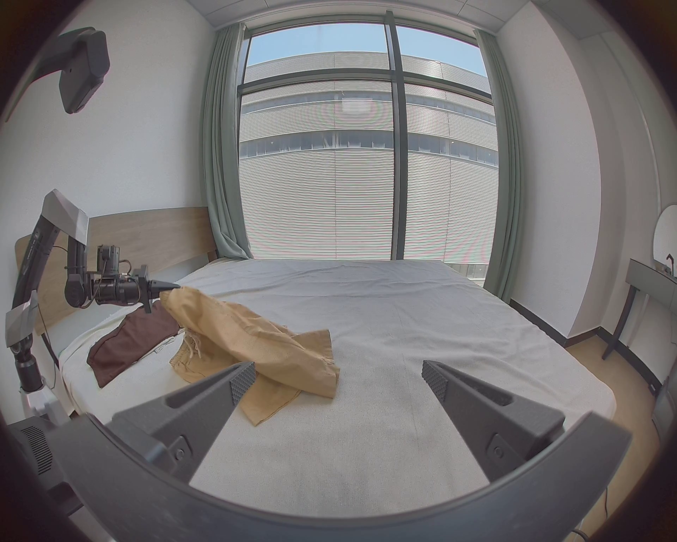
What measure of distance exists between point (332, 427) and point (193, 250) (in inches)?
60.25

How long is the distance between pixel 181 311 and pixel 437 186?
1.71 meters

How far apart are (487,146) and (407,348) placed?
1868 millimetres

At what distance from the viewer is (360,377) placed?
0.39 meters

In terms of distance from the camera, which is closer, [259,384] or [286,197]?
[259,384]

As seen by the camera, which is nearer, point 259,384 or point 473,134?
point 259,384

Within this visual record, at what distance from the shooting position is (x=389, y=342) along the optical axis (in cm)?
51.3

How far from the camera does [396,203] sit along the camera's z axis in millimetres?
1387

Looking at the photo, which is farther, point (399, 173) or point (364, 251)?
point (364, 251)

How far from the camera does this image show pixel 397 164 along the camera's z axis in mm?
1279

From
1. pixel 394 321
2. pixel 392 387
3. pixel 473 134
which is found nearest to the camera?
pixel 392 387

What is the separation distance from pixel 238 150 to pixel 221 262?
98.9 centimetres

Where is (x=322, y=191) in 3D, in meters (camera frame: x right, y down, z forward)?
(-0.129, -0.654, 1.423)

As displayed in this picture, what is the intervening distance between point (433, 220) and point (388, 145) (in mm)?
734

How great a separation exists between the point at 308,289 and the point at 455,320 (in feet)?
2.15

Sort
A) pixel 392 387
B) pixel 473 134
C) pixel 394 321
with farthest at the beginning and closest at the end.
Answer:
pixel 473 134, pixel 394 321, pixel 392 387

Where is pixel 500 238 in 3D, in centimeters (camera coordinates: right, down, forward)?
(138.2, -27.9, 123.2)

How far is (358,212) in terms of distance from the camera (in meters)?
1.48

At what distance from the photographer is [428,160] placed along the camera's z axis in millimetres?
1248

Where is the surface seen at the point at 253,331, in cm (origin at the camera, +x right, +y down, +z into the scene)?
(-19.1, 13.5, 37.8)

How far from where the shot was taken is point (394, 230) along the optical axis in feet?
4.77

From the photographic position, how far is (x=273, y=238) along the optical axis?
59.73 inches

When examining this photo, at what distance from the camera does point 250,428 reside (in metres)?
0.26
